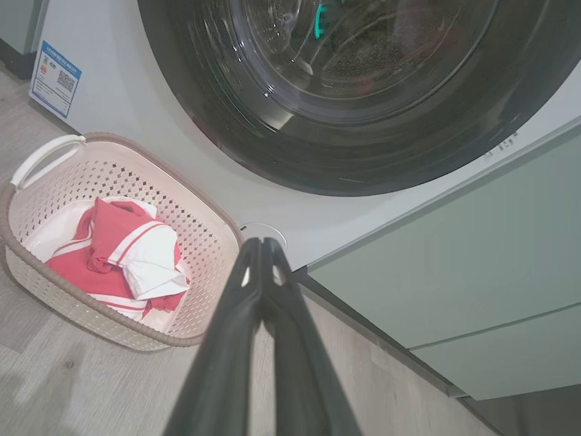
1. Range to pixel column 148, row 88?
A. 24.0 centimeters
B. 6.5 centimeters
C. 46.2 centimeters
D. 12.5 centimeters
C
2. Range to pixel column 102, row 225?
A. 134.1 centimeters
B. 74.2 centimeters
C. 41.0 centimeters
C
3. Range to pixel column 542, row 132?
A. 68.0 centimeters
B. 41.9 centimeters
B
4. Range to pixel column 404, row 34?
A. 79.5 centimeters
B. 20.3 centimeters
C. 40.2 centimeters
C
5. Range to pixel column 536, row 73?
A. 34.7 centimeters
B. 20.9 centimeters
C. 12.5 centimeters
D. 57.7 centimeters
A
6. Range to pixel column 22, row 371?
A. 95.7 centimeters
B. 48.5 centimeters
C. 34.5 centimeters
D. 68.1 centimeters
C
